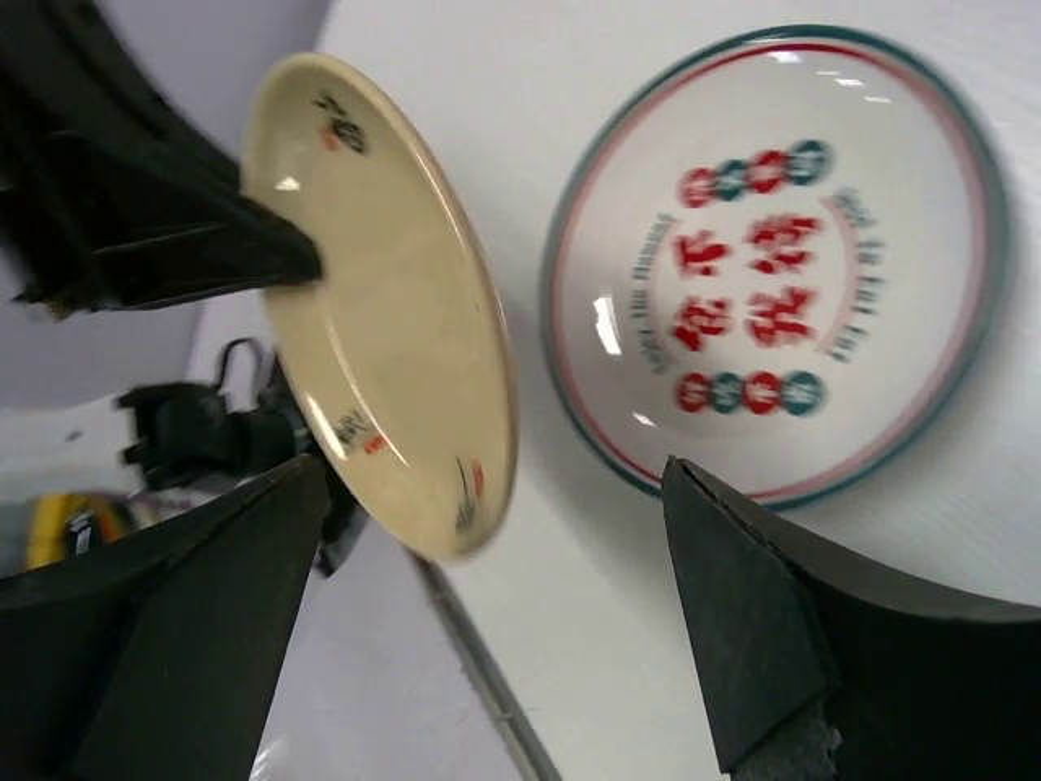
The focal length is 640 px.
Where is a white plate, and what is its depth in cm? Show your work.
Position in the image: (778, 243)
Edges: (550, 237), (994, 289)
Size in pixels = √((994 − 550)² + (289 − 237)²) = 447 px
True size ≈ 19.5 cm
Distance from the camera = focal length × true size ÷ size in pixels = 640 × 19.5 ÷ 447 = 27.9 cm
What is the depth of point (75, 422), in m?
0.469
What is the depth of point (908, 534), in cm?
24.8
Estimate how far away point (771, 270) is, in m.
0.269
